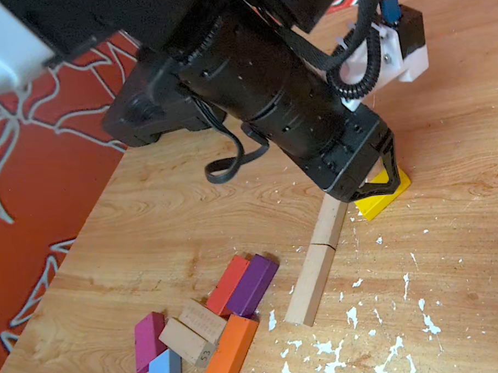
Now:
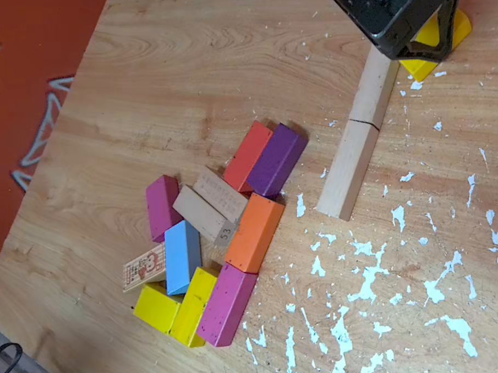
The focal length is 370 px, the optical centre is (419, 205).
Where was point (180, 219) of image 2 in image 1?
[165, 348]
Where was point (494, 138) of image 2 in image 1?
[420, 244]
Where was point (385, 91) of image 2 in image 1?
[338, 219]
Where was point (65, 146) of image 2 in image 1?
[58, 301]
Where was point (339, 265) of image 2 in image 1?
[305, 366]
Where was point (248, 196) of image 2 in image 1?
[227, 318]
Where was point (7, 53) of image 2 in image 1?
[19, 226]
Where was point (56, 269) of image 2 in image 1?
out of view
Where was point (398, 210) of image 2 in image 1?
[352, 311]
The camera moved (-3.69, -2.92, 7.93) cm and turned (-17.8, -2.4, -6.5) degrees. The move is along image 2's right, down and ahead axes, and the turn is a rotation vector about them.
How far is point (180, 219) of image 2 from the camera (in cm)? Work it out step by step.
In image 1: (165, 348)
Lens distortion: small, but non-square pixels can throw off triangulation
Estimated depth ~ 37.1 cm
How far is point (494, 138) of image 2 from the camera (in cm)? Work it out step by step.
In image 1: (420, 244)
Lens distortion: small
Corrected for the turn = (420, 244) rotated by (17.8, 2.4, 6.5) degrees = (438, 129)
Disparity in x = 438 - 494 = -56 px
Pixels from centre = 438 - 419 = 19 px
Depth = (focal length * move right - pixels from centre * move ahead) / disparity = (370 * (-3.69) - 19 * 7.93) / (-56) = (-1365.3 - 150.67) / (-56) = -1515.97 / (-56) = 27.1 cm
